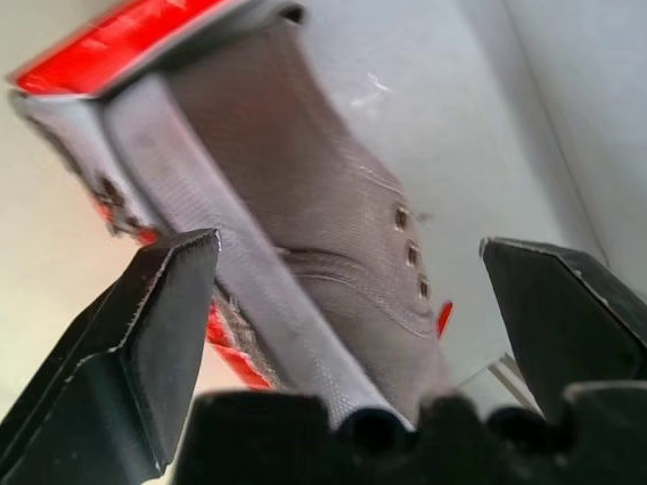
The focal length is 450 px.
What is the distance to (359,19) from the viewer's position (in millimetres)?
159

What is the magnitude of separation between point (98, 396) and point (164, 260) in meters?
0.024

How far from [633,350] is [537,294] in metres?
0.022

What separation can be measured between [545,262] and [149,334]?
0.220 ft

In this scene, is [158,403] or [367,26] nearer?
[158,403]

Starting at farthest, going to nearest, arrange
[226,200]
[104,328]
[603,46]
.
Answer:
[603,46] → [226,200] → [104,328]

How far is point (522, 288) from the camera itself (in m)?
0.088

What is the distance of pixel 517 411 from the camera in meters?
0.057

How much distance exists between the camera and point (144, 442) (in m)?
0.067

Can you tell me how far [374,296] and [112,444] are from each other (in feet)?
0.235

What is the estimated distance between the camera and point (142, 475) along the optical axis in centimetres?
6.8

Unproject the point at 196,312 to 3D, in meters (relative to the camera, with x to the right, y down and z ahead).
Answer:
(-0.025, 0.014, 0.089)

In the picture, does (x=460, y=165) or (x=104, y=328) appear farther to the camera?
(x=460, y=165)

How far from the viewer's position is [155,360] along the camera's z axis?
6.8 centimetres

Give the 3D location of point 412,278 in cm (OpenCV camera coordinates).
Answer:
(2.5, 1.0, 12.5)

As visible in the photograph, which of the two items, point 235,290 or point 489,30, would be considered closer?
point 235,290

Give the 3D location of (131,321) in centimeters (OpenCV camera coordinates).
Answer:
(-2.7, 1.1, 6.3)

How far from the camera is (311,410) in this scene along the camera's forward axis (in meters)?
0.054

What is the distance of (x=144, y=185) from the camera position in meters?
0.101

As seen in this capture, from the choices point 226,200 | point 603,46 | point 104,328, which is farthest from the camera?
point 603,46

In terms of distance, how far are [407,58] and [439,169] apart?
0.045 m

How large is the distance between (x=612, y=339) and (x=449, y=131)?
128 mm

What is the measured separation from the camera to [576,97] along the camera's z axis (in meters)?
0.175
